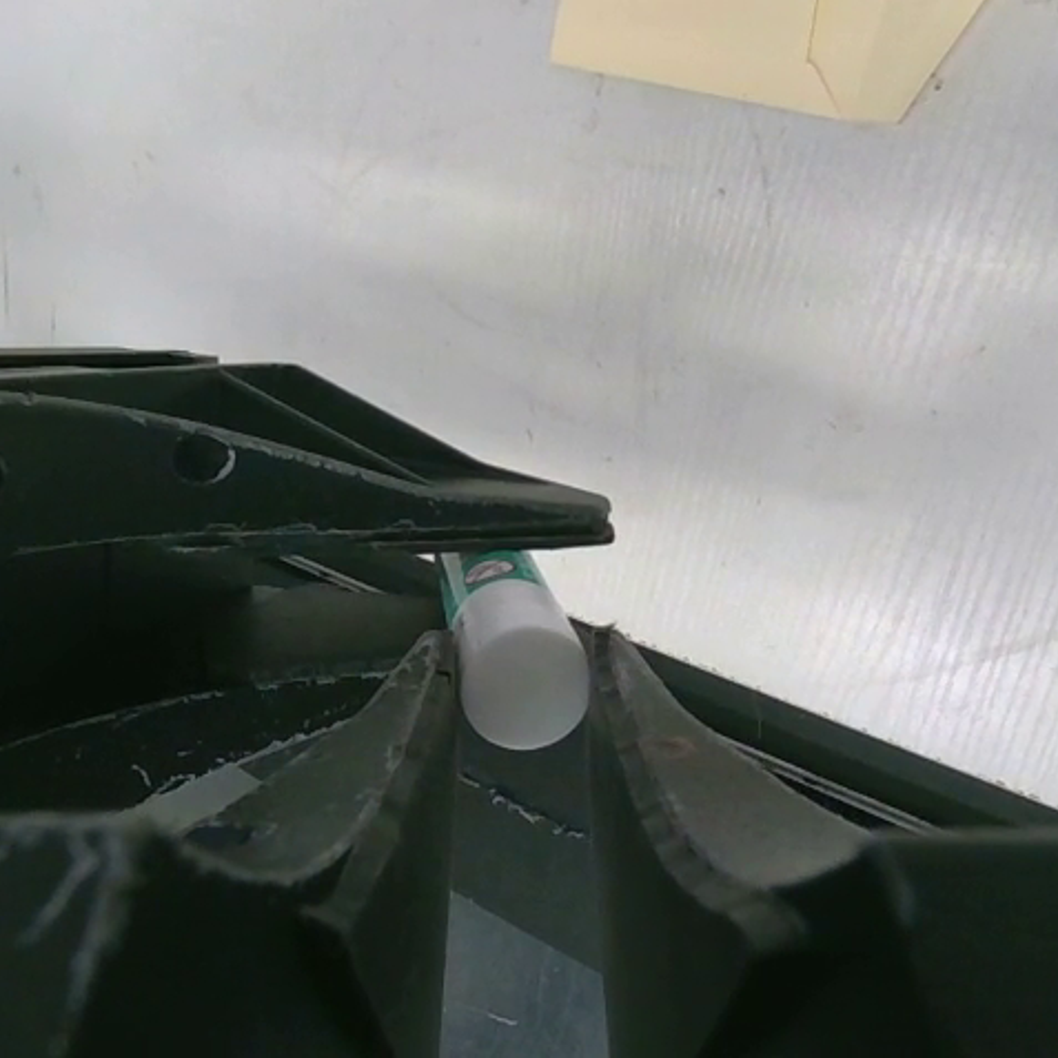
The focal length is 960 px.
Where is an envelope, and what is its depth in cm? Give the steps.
Pixel: (823, 54)
Edge pixels: (553, 57), (943, 57)
Size in the image = 943 - 553 = 390 px
Actual size ≈ 13.3 cm
Depth = focal length · actual size / size in the image = 960 · 13.3 / 390 = 32.7 cm
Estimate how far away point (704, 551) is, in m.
0.364
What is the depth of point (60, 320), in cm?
51.9
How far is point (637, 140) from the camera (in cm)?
33.9
